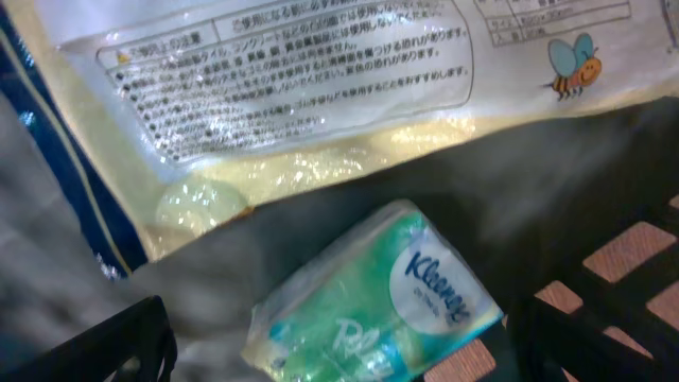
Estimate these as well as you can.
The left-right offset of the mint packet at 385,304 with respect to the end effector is 1.4 centimeters right.
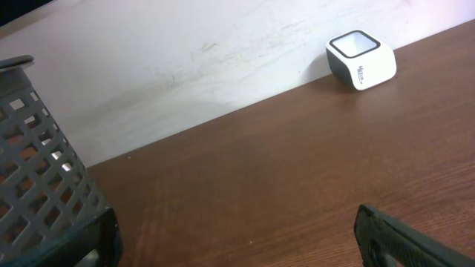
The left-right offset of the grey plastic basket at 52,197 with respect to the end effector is 21.7 centimeters left.
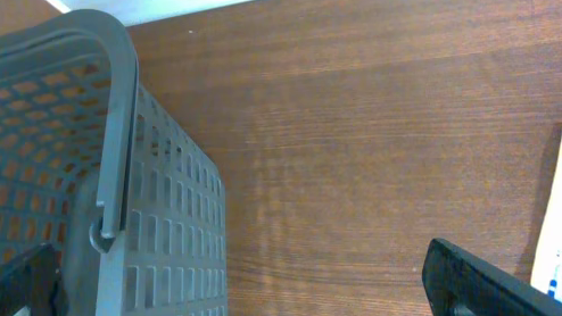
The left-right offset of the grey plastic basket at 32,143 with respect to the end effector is 25.1 centimeters left.
